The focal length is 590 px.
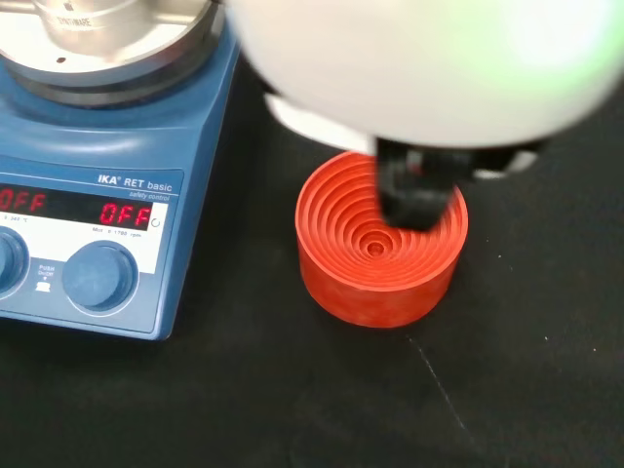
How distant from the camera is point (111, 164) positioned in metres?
0.338

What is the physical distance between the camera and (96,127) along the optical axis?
1.147 feet

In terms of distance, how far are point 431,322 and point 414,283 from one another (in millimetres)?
48

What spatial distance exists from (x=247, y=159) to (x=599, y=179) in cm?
23.0

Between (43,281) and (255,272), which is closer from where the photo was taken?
(43,281)

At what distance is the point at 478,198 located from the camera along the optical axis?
0.382 metres

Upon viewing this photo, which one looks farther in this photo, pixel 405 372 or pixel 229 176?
pixel 229 176

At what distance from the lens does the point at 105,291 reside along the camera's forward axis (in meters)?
0.312

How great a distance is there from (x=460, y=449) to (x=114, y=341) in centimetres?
19.8

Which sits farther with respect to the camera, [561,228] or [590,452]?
[561,228]

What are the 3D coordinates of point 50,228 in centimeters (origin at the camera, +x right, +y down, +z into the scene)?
(-14.7, -0.3, 33.3)

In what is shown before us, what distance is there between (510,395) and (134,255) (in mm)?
215

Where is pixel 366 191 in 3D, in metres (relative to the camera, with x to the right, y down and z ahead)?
(0.031, -0.026, 0.354)

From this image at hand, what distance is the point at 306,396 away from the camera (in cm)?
32.2

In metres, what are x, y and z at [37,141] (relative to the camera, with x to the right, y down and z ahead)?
(-0.158, -0.053, 0.343)

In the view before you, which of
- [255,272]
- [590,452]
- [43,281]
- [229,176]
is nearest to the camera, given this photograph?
[590,452]

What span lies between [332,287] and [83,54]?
0.190 m

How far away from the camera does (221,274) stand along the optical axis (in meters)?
0.363

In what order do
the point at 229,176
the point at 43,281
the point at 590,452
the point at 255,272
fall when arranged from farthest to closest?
the point at 229,176 > the point at 255,272 > the point at 43,281 > the point at 590,452

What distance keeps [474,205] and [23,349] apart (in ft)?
0.927

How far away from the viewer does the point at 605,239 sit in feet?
1.192

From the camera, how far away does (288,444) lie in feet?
1.018

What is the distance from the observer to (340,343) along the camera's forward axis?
1.106 feet
